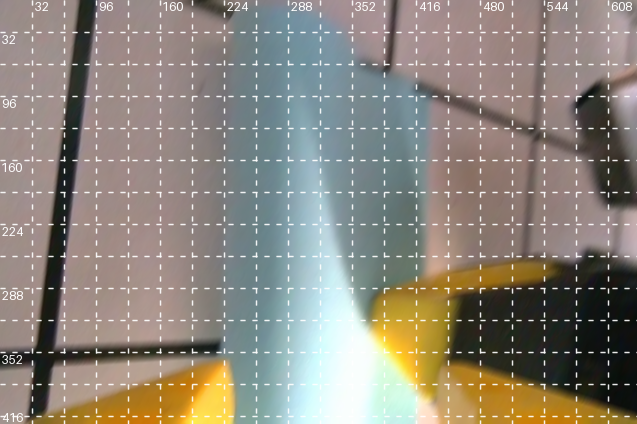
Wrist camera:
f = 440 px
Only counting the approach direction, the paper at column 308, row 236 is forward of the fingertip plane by 6 cm.
